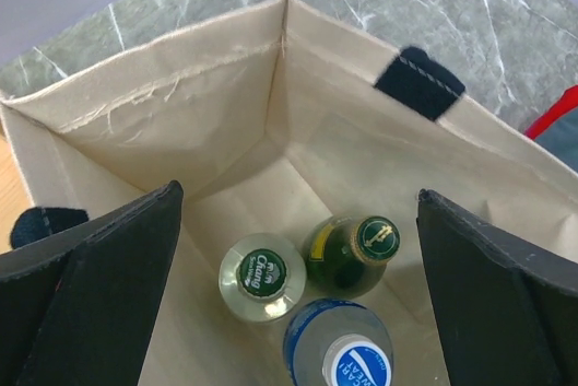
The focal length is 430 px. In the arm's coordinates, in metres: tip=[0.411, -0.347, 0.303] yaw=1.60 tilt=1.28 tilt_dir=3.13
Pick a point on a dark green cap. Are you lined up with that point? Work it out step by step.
Dark green cap: pixel (262, 273)
Spot straight below the gripper: (279, 256)
Error right in the picture ~ -0.010 m
Error up in the picture ~ -0.015 m
Picture right, in the arm's axes = (cos(yaw), sin(yaw)) = (cos(1.60), sin(1.60)) = (-0.029, 1.000)
Picture up, in the arm's axes = (-sin(yaw), cos(yaw)) = (-1.000, -0.029)
Move = error right * picture right + error up * picture up = -0.010 * (-0.029, 1.000) + (-0.015) * (-1.000, -0.029) = (0.015, -0.010) m
Target = tip + move = (0.411, -0.347) + (0.015, -0.010) = (0.426, -0.357) m
Length of the move = sqrt(0.015**2 + (-0.010)**2) = 0.018 m
Lined up (within 0.02 m)? 0.018 < 0.02, so yes
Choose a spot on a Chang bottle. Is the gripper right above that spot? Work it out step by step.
Chang bottle: pixel (352, 271)
Spot straight below the gripper: (279, 256)
Error right in the picture ~ 0.050 m
Error up in the picture ~ -0.007 m
Picture right, in the arm's axes = (cos(yaw), sin(yaw)) = (cos(1.60), sin(1.60)) = (-0.029, 1.000)
Picture up, in the arm's axes = (-sin(yaw), cos(yaw)) = (-1.000, -0.029)
Move = error right * picture right + error up * picture up = 0.050 * (-0.029, 1.000) + (-0.007) * (-1.000, -0.029) = (0.006, 0.050) m
Target = tip + move = (0.411, -0.347) + (0.006, 0.050) = (0.417, -0.297) m
Length of the move = sqrt(0.006**2 + 0.050**2) = 0.050 m
Lined up (within 0.02 m)? 0.050 >= 0.02, so no
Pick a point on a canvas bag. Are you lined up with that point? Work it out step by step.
Canvas bag: pixel (235, 135)
Spot straight below the gripper: (279, 256)
Error right in the picture ~ -0.039 m
Error up in the picture ~ 0.102 m
Picture right, in the arm's axes = (cos(yaw), sin(yaw)) = (cos(1.60), sin(1.60)) = (-0.029, 1.000)
Picture up, in the arm's axes = (-sin(yaw), cos(yaw)) = (-1.000, -0.029)
Move = error right * picture right + error up * picture up = -0.039 * (-0.029, 1.000) + 0.102 * (-1.000, -0.029) = (-0.101, -0.042) m
Target = tip + move = (0.411, -0.347) + (-0.101, -0.042) = (0.310, -0.389) m
Length of the move = sqrt((-0.101)**2 + (-0.042)**2) = 0.109 m
Lined up (within 0.02 m)? 0.109 >= 0.02, so no
